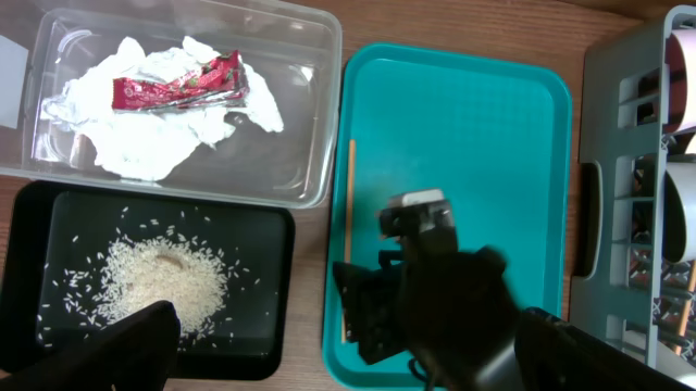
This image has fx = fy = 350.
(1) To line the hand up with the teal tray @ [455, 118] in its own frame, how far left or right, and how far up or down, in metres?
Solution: 0.134 metres right and 0.037 metres down.
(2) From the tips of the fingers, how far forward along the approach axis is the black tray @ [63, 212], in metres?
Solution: 0.259 metres.
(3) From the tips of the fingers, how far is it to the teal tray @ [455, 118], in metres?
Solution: 0.404 metres.
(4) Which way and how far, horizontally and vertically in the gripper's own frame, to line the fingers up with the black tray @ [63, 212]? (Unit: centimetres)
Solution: 30.9 centimetres left and 10.9 centimetres down.
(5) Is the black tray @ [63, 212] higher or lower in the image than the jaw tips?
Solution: Higher.
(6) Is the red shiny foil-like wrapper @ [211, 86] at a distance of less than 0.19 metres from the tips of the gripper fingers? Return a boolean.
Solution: False
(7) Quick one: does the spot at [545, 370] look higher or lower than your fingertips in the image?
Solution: Lower.
